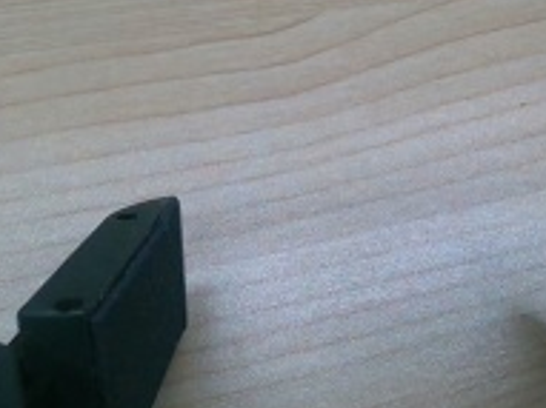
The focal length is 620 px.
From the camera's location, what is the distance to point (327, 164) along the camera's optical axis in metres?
0.127

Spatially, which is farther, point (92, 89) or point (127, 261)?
point (92, 89)

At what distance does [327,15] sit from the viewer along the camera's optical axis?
5.78 inches

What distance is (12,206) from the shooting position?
0.124m

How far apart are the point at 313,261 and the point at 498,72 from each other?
2.47 inches

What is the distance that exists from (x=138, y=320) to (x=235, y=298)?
0.038m

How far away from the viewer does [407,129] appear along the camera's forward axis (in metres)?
0.131

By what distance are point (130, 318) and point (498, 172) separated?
0.274 feet

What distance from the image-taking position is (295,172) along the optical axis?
0.415ft

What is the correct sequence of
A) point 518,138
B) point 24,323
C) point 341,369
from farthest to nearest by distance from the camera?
point 518,138
point 341,369
point 24,323

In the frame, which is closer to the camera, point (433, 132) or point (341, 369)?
point (341, 369)

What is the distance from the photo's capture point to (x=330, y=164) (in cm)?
12.7

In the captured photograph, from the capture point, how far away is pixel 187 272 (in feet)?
0.384

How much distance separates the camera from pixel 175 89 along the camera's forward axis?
0.137 metres

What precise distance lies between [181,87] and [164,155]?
0.70 inches

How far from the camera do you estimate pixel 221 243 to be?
119 millimetres

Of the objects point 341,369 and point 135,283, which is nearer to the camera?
point 135,283

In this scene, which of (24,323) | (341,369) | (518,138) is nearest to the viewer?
(24,323)

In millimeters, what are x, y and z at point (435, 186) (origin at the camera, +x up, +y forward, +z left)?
(3, 124, -33)

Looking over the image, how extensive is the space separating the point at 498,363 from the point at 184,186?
68 millimetres

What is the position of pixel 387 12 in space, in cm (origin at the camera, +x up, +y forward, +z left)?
(4.6, 14.7, -2.7)

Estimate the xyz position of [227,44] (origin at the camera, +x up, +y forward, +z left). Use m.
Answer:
(0.036, 0.143, 0.010)
